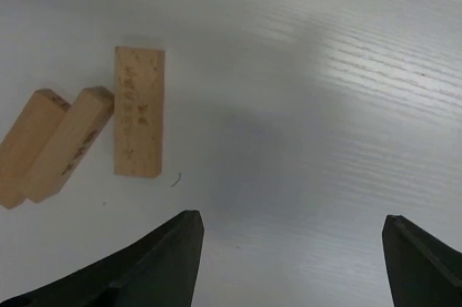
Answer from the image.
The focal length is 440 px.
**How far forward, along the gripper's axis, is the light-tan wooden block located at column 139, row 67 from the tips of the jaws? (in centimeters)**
12.0 centimeters

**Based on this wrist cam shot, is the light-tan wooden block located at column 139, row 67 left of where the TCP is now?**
Yes

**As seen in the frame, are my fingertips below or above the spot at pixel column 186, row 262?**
Above

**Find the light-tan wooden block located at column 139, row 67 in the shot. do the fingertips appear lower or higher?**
Lower

